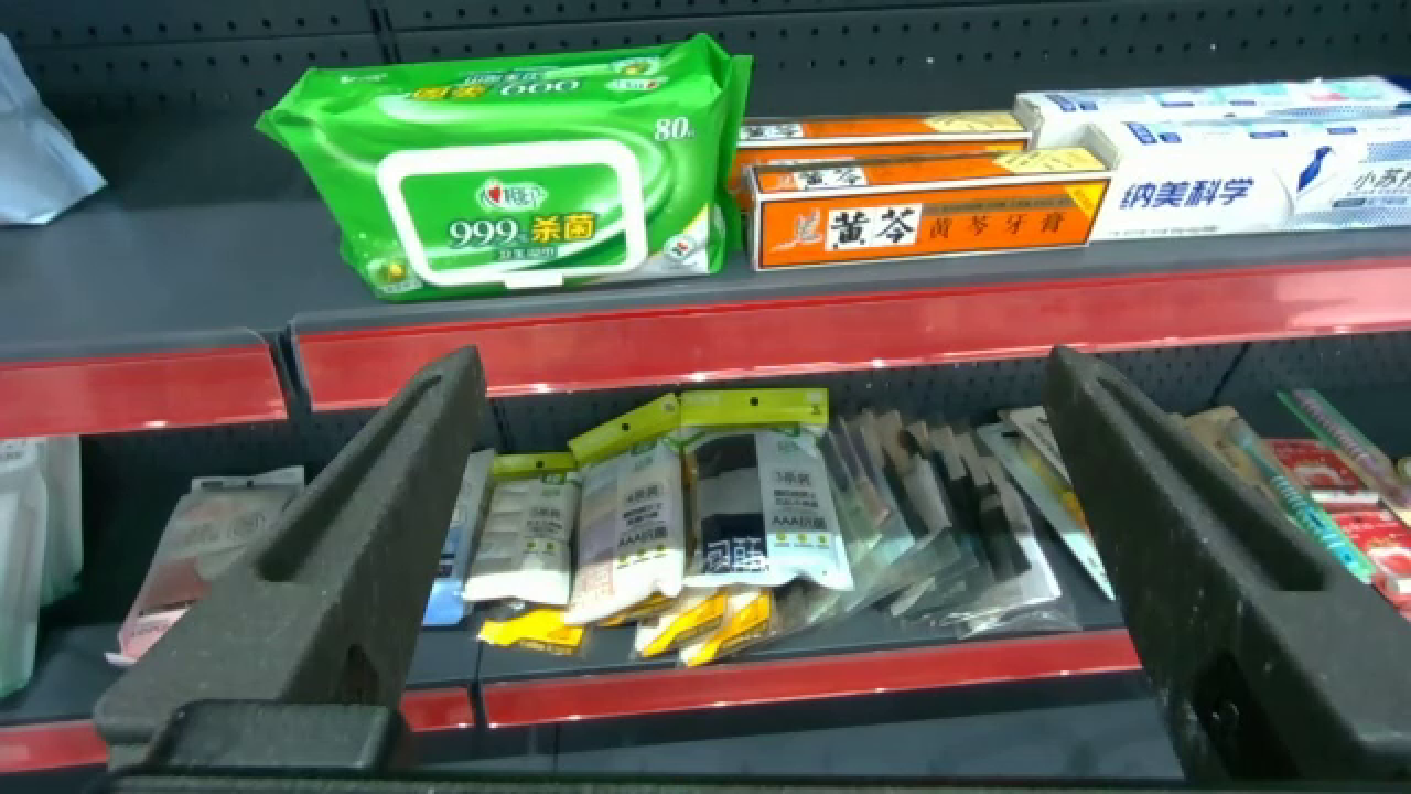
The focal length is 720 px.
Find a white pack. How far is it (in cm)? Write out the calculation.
Pixel: (521, 570)
Edge pixels: (484, 523), (572, 533)
Span in the image = √((572 − 484)² + (533 − 523)²) = 89 px
Real span ≈ 8.6 cm
Depth = focal length × real span / span in the image = 720 × 8.6 / 89 = 69.6 cm
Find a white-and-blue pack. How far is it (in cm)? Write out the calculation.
Pixel: (1231, 175)
Edge pixels: (1247, 119), (1252, 233)
Span in the image = √((1252 − 1247)² + (233 − 119)²) = 114 px
Real span ≈ 6.8 cm
Depth = focal length × real span / span in the image = 720 × 6.8 / 114 = 42.9 cm
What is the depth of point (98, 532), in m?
0.755
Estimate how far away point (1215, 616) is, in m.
0.080
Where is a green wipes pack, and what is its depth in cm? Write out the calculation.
Pixel: (516, 173)
Edge pixels: (319, 188), (732, 152)
Span in the image = √((732 − 319)² + (188 − 152)²) = 415 px
Real span ≈ 19.7 cm
Depth = focal length × real span / span in the image = 720 × 19.7 / 415 = 34.2 cm
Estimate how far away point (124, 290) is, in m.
0.399
